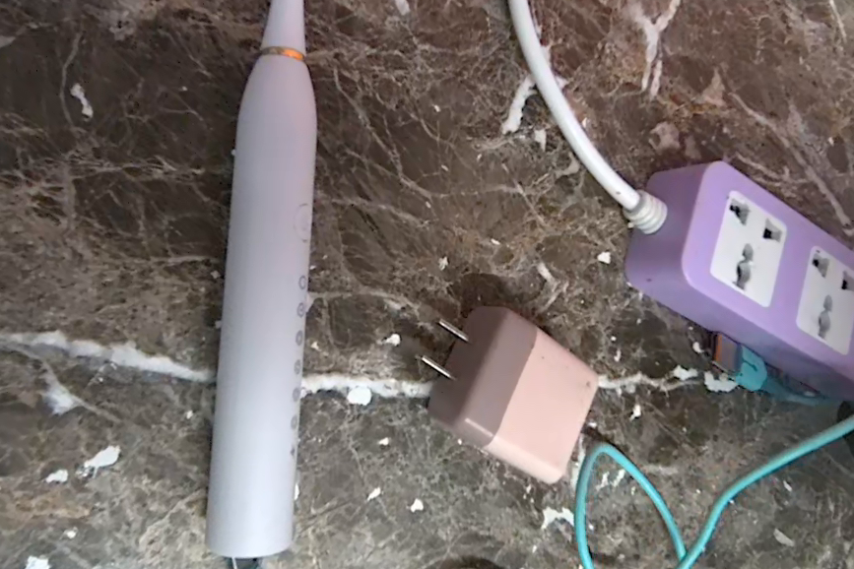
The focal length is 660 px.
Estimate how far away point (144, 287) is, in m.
0.195
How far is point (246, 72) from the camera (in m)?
0.212
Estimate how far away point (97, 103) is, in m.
0.193
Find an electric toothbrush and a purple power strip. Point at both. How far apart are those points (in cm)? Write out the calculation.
Electric toothbrush: at (271, 199), depth: about 19.2 cm
Purple power strip: at (738, 260), depth: about 25.4 cm
Offset in the image plane: about 16.5 cm
Depth offset = 25.4 - 19.2 = 6.2 cm
Straight-line distance = sqrt(offset in the image plane^2 + depth offset^2) = sqrt(16.5^2 + 6.2^2) = 17.6 cm
